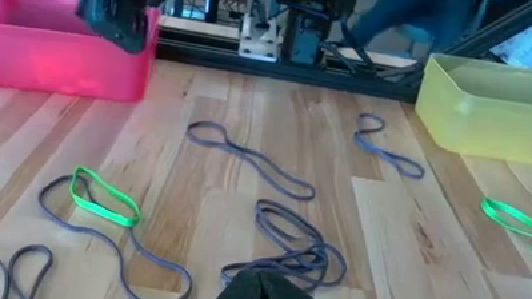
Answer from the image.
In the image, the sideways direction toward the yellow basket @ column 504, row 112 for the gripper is right.
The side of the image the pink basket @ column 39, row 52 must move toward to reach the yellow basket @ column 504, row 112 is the right.
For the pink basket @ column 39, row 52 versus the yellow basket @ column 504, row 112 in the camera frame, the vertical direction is up.
